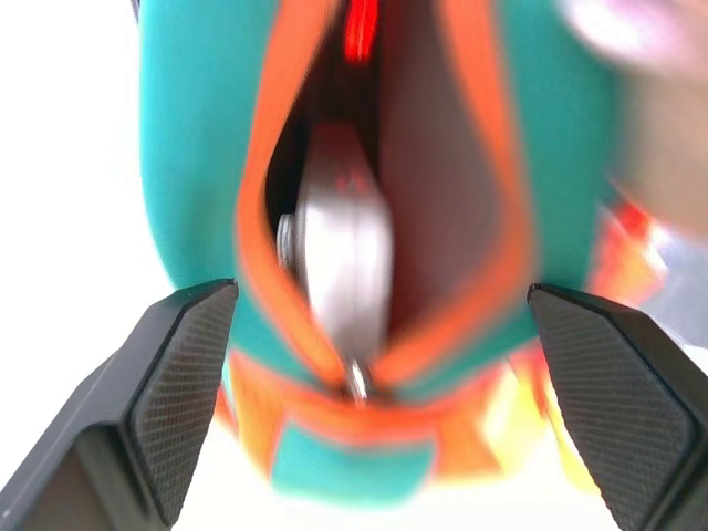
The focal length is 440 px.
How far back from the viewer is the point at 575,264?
0.097m

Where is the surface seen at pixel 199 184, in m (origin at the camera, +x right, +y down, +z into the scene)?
(-0.032, -0.017, 0.089)

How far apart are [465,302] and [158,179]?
0.244 feet

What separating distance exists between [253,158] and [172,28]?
0.027m

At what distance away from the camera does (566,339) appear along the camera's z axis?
86 millimetres

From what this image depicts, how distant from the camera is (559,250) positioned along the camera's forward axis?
9.4 centimetres

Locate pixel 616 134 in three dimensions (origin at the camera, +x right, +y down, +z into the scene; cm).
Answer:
(4.9, -2.5, 8.1)

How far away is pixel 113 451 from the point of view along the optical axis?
0.188 ft

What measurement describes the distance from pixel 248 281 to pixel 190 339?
3.5 centimetres

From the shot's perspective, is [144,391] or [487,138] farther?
[487,138]

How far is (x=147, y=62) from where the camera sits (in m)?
0.077

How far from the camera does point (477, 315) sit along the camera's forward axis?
107mm

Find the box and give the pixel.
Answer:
[345, 260]

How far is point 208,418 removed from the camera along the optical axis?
0.085 m

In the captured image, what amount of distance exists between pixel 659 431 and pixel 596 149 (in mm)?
50

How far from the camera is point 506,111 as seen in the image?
0.080 m

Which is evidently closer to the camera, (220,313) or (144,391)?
(144,391)
